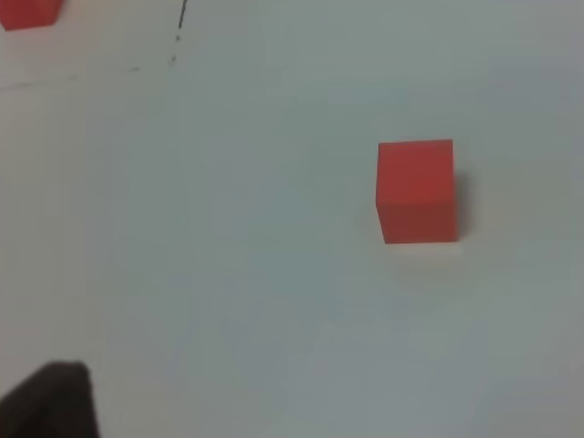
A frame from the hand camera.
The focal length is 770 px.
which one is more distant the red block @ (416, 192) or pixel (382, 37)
pixel (382, 37)
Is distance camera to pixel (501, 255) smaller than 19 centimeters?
no
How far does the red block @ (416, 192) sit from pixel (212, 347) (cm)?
13.4 centimeters
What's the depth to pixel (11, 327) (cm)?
44.2 centimeters
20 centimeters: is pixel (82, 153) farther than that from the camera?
yes
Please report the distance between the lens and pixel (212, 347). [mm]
408 millimeters
